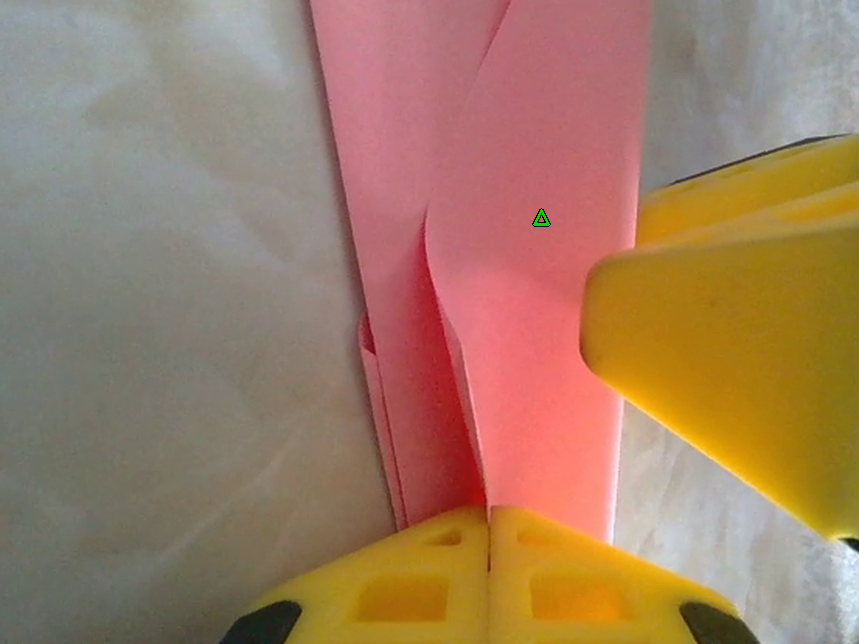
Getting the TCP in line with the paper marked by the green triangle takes 0.01m to the right and 0.04m up.
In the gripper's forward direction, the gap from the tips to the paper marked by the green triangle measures 0.03m.
